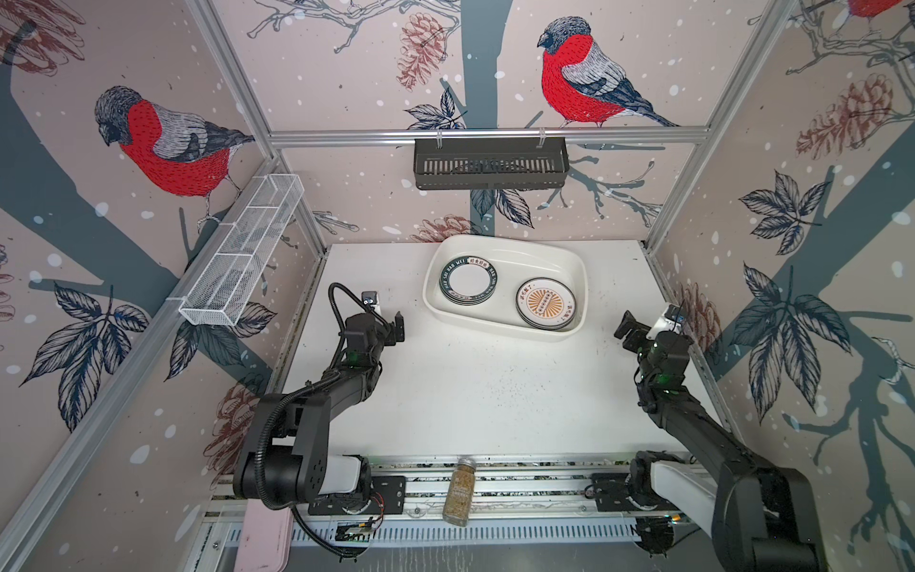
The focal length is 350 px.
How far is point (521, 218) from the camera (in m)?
1.20
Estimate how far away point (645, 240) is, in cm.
125.7
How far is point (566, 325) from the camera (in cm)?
100.0
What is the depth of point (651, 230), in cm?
122.0
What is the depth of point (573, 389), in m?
0.90
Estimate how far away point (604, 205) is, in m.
1.16
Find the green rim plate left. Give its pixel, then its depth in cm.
(469, 280), 110.6 cm
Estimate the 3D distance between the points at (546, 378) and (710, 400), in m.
0.42
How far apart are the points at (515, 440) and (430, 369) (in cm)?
27.8
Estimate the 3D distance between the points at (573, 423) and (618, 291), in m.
0.46
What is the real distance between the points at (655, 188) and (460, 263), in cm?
66.2
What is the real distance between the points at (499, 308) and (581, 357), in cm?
27.1
